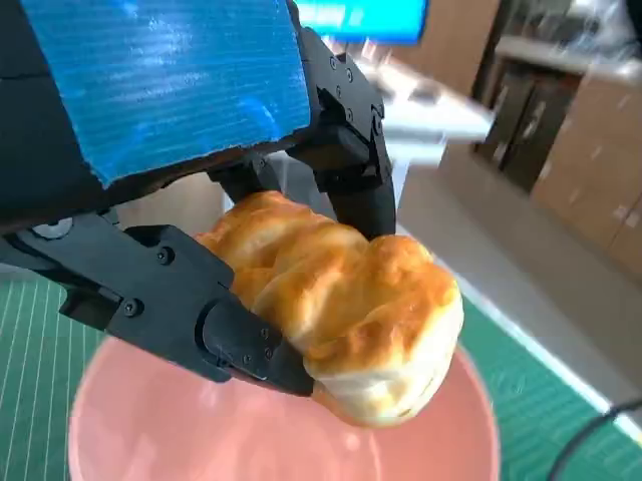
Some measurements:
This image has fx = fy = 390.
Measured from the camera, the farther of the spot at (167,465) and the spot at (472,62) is the spot at (472,62).
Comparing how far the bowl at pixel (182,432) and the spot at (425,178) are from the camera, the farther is the spot at (425,178).
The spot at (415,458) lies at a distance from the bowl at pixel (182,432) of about 0.13 meters.
